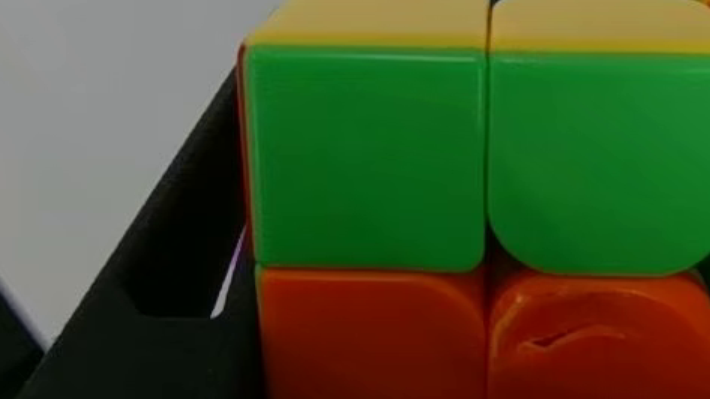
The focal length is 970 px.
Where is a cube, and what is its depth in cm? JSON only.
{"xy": [361, 189], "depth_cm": 8.0}
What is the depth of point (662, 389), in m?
0.084
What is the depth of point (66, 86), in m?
0.320
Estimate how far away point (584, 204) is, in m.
0.080
